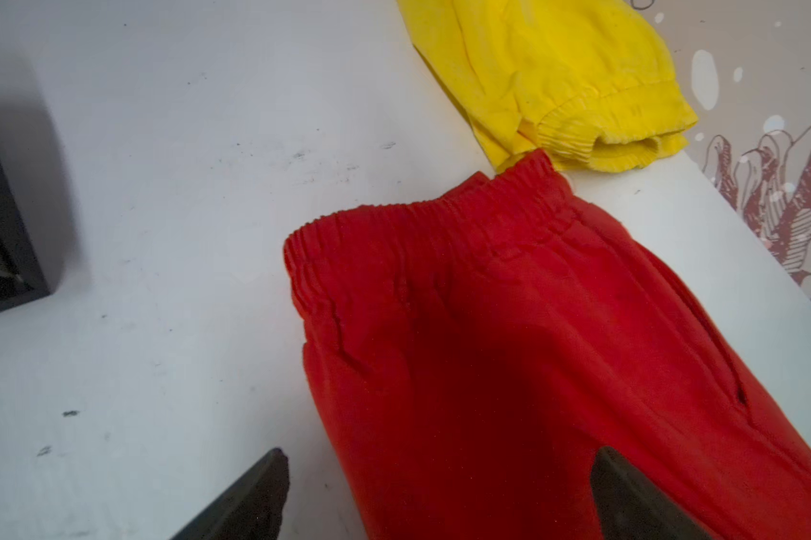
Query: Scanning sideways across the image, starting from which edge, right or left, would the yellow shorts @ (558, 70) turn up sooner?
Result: Right
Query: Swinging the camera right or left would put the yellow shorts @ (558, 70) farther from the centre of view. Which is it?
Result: Left
